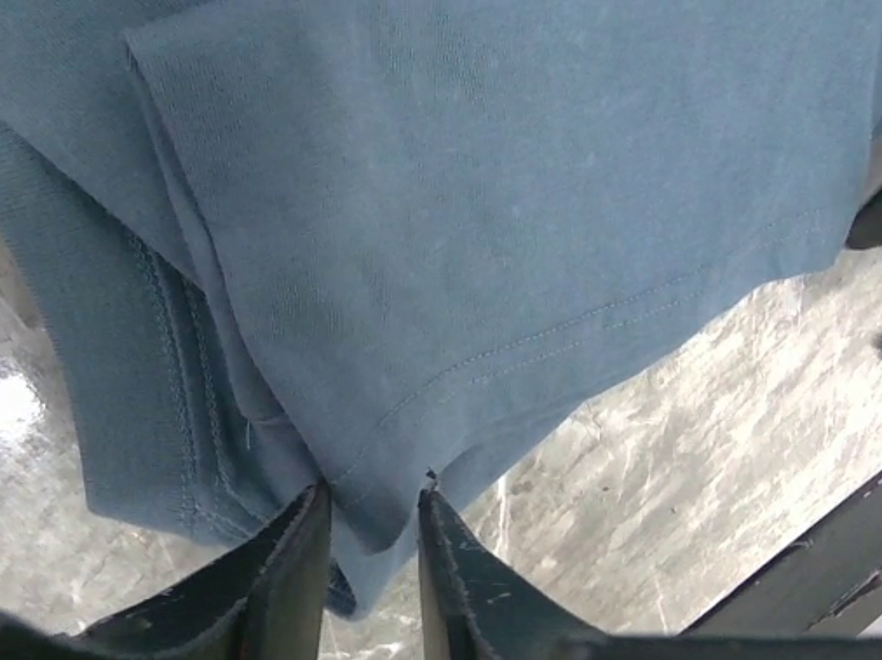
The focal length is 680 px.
In a straight line, how far is the blue-grey cloth seen at (x=346, y=242) from the fingertips? No need to be exact.
about 6 cm
